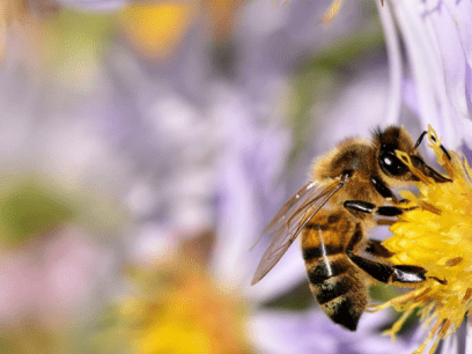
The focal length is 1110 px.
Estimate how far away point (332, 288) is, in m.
0.069
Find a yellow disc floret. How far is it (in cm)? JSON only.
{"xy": [447, 246], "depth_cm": 6.8}
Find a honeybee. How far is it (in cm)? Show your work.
Position in the image: (347, 221)
Opposite edges: (317, 300), (391, 126)
Size in the image = √((391 - 317)² + (300 - 126)²) = 189 px
Real size ≈ 1.2 cm
Depth = focal length · real size / size in the image = 1110 · 1.2 / 189 = 7.0 cm
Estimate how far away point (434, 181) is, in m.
0.069
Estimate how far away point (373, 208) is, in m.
0.069
